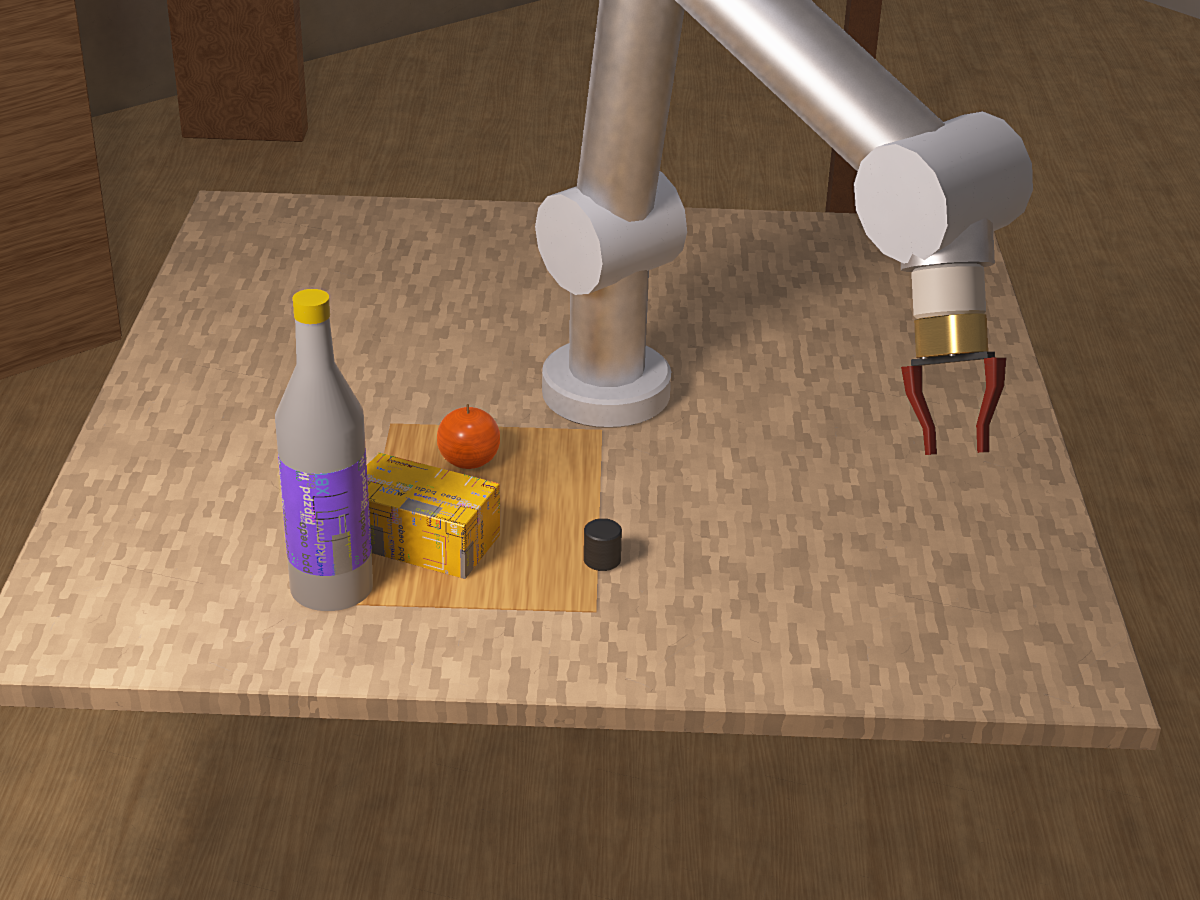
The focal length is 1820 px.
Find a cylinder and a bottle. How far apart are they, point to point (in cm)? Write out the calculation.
Cylinder: at (602, 544), depth: about 168.3 cm
Bottle: at (323, 470), depth: about 155.8 cm
Difference across the image: about 24.9 cm
Depth difference = 168.3 - 155.8 = 12.5 cm
Total distance = sqrt(difference across the image^2 + depth difference^2) = sqrt(24.9^2 + 12.5^2) = 27.9 cm
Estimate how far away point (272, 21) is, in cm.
402.7
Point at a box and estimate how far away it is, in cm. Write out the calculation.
Location: (431, 515)
Opposite edges: (369, 501), (499, 535)
Apparent span = sqrt((499 - 369)^2 + (535 - 501)^2) = 134 px
Real span: about 13.0 cm
Distance from the camera = focal length * real span / apparent span = 1820 * 13.0 / 134 = 176.6 cm
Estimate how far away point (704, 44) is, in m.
4.763
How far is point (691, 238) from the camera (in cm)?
228.1
